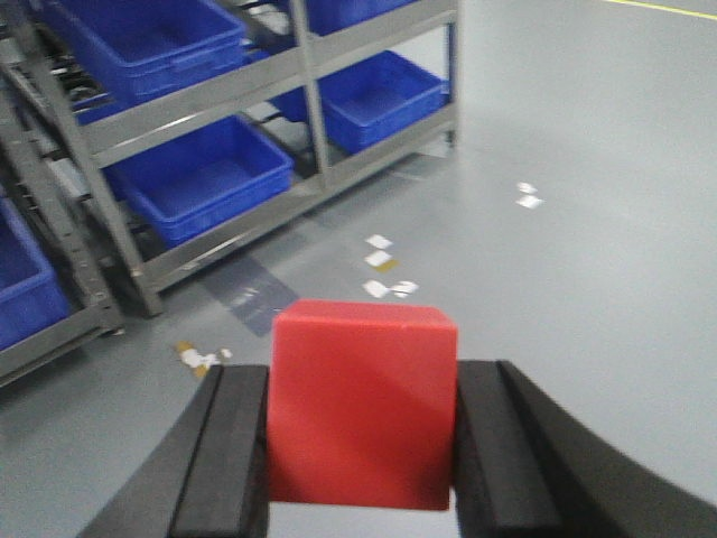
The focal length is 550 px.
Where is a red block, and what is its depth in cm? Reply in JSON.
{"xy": [362, 419], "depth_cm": 10.3}
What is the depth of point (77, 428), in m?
1.300
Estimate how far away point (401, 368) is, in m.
0.102
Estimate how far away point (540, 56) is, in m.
2.897
